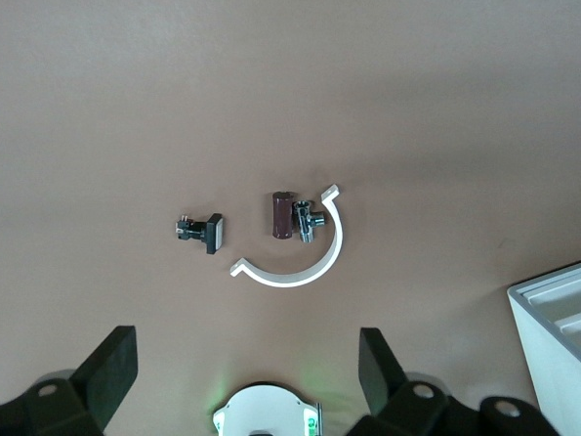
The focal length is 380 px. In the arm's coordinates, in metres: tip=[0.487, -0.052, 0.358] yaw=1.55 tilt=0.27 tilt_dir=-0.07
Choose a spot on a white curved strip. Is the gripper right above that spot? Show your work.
White curved strip: at (291, 280)
Spot straight below the gripper: (266, 157)
Offset right in the image ≈ 0.033 m
Offset up in the image ≈ -0.185 m
Image right, in the arm's axes = (cos(yaw), sin(yaw)) = (cos(1.55), sin(1.55)) = (0.021, 1.000)
Image up, in the arm's axes = (-sin(yaw), cos(yaw)) = (-1.000, 0.021)
Move = offset right × image right + offset up × image up = 0.033 × (0.021, 1.000) + (-0.185) × (-1.000, 0.021) = (0.186, 0.029) m
Goal = tip + move = (0.487, -0.052) + (0.186, 0.029) = (0.673, -0.023) m
Distance to move = √(0.186² + 0.029²) = 0.188 m
Lined up (within 0.02 m)? 0.188 ≥ 0.02, so no
